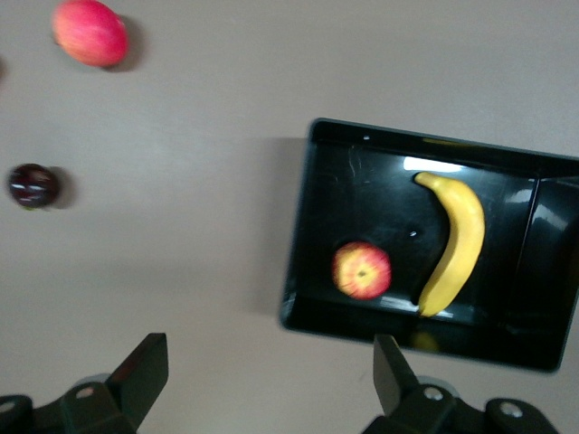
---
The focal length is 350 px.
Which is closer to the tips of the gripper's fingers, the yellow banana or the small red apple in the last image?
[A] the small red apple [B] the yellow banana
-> [A]
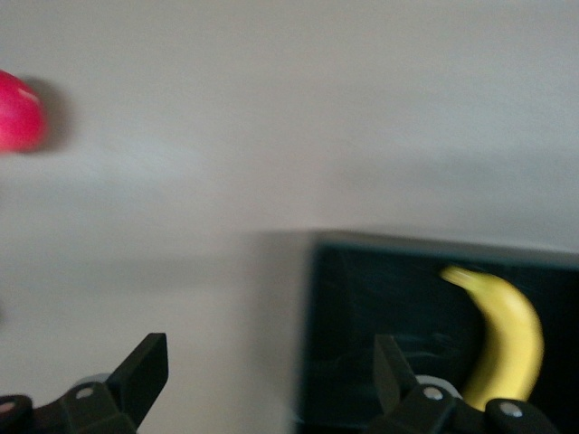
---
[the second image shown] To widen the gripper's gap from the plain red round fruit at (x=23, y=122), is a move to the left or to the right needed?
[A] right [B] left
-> [A]
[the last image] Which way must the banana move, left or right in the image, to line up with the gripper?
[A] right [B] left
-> [B]
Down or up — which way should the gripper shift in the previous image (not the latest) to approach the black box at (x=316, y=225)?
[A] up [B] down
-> [A]
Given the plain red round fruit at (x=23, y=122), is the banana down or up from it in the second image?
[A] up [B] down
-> [B]
